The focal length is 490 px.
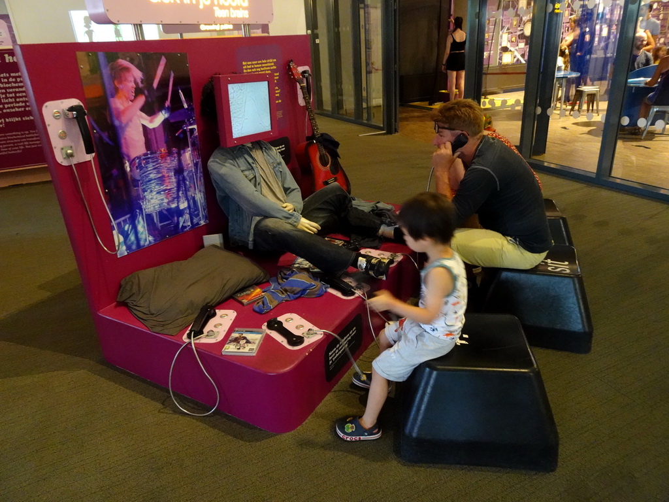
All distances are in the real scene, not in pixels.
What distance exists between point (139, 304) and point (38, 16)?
515cm

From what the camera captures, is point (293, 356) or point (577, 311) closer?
point (293, 356)

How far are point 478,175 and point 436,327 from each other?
0.87 meters

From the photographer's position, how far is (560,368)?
2074 mm

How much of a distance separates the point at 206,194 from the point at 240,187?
0.33 m

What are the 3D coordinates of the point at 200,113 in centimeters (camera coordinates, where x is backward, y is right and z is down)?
(-248, -68, -70)

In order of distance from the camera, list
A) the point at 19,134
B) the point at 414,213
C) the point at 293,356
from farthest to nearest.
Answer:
the point at 19,134 → the point at 293,356 → the point at 414,213

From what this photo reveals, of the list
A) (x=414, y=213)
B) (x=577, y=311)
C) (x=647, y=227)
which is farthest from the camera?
(x=647, y=227)

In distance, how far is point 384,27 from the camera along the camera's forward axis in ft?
20.5

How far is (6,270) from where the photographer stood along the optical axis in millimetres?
3285

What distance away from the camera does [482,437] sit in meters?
1.59

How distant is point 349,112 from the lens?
8094 millimetres

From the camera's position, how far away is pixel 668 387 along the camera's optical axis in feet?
6.41

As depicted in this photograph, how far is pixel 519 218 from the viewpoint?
2.20 m

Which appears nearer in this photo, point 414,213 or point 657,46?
point 414,213

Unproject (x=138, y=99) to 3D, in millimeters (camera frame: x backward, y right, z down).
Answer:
(-2133, -854, -663)

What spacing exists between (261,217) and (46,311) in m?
1.38

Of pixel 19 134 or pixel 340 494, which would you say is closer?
pixel 340 494

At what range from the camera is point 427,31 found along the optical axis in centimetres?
845

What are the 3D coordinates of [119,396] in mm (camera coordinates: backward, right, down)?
(-2029, -891, 604)

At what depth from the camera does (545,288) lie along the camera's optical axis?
86.0 inches

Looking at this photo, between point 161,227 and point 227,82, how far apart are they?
0.76 m

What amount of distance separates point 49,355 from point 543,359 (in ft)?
7.50
